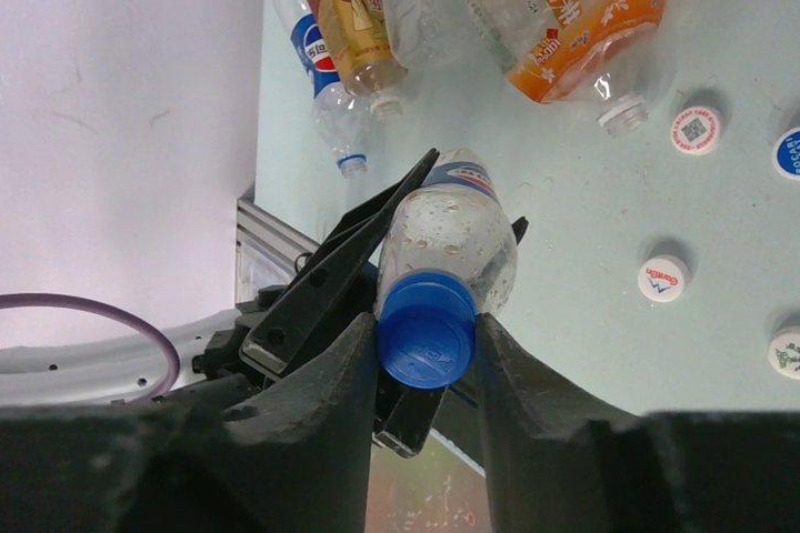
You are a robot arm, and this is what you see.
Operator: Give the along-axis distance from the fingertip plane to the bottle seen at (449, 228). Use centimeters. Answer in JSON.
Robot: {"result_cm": 3.9}
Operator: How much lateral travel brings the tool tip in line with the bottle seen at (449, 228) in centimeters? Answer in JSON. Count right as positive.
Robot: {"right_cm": 0.8}
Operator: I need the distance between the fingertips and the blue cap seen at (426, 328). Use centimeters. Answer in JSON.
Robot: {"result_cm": 1.2}
